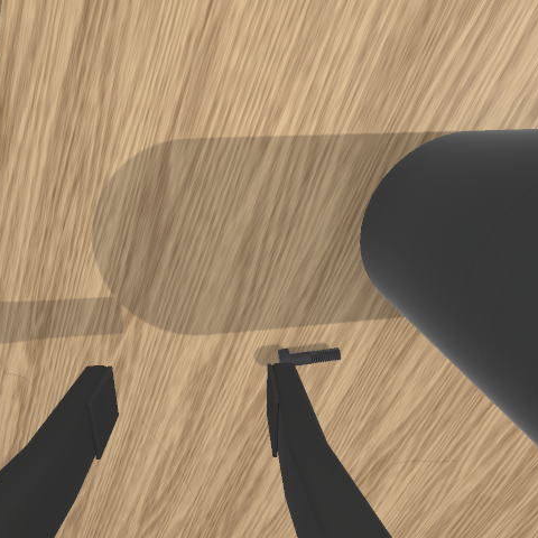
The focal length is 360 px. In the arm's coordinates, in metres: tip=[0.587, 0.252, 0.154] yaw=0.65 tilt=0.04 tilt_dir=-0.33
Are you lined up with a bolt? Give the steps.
Bolt: at (308, 356)
Where the gripper would land: (201, 305)
Offset right in the picture ≈ 0.049 m
Offset up in the picture ≈ -0.023 m
Picture right, in the arm's axes = (cos(yaw), sin(yaw)) = (cos(0.65), sin(0.65)) = (0.796, 0.605)
Picture up, in the arm's axes = (-sin(yaw), cos(yaw)) = (-0.605, 0.796)
Move = offset right × picture right + offset up × picture up = 0.049 × (0.796, 0.605) + (-0.023) × (-0.605, 0.796) = (0.053, 0.011) m
New position = tip + move = (0.587, 0.252) + (0.053, 0.011) = (0.640, 0.263) m
Length of the move = √(0.053² + 0.011²) = 0.054 m
Lined up (within 0.02 m)? 0.054 ≥ 0.02, so no
